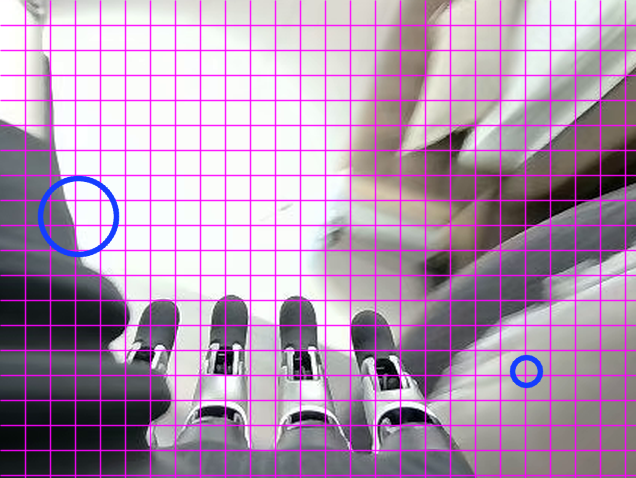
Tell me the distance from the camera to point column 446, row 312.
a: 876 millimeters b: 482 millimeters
b

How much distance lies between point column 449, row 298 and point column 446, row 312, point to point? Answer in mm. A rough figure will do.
14 millimeters

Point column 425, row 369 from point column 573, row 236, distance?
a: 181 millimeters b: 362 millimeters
a

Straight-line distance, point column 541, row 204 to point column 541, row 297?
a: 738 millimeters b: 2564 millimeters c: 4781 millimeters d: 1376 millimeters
d

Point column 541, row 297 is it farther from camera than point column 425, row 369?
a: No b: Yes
a

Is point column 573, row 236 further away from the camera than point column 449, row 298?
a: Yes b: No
b

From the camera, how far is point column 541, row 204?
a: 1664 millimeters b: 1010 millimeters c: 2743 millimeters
a

